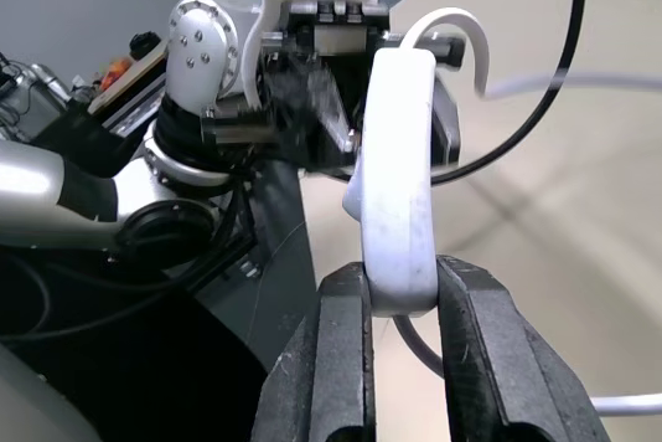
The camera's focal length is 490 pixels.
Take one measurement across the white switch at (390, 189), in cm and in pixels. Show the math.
Physical size ≈ 5.7 cm
Endpoints: (389, 48), (391, 315)
Size in pixels = √((391 − 389)² + (315 − 48)²) = 267 px
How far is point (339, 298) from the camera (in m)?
0.08
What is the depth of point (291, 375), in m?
0.07
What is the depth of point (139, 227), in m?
0.34
